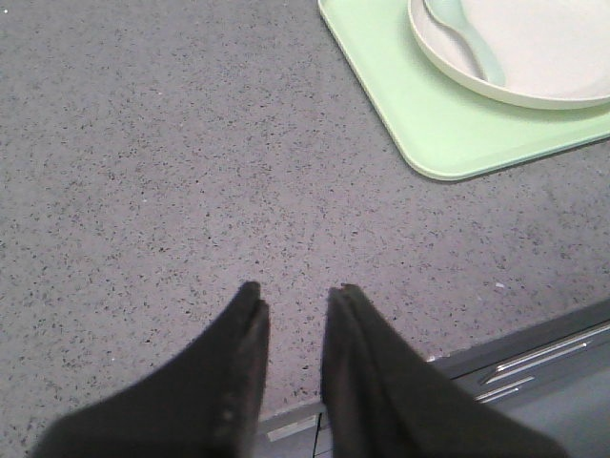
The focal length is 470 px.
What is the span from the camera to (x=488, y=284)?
313 mm

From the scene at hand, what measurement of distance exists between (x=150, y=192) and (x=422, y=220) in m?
0.205

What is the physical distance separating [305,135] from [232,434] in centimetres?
33.2

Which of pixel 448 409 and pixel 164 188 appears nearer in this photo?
pixel 448 409

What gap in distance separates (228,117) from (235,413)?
34.7 cm

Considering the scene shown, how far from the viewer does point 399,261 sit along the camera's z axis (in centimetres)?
32.2

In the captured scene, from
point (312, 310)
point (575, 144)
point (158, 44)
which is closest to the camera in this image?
point (312, 310)

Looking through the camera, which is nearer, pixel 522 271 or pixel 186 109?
pixel 522 271

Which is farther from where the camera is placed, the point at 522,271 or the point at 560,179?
the point at 560,179

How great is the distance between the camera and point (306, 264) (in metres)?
0.321

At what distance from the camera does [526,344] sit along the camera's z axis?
31.5 centimetres

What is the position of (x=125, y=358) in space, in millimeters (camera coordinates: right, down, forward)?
(-110, 91, 287)

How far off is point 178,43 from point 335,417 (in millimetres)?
425

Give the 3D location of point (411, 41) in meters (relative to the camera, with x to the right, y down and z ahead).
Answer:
(0.100, -0.158, 0.448)

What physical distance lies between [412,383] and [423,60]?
1.320 feet

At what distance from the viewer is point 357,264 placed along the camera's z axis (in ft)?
1.053

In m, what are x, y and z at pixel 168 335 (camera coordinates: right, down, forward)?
(-0.086, 0.080, 0.294)

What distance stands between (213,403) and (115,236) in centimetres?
29.4

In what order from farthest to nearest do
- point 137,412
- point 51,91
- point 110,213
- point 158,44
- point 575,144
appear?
point 158,44 → point 51,91 → point 575,144 → point 110,213 → point 137,412

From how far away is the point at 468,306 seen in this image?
0.304 m

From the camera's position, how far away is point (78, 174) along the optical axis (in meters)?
0.365

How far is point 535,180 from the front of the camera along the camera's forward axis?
36.1cm

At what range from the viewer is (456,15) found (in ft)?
1.503
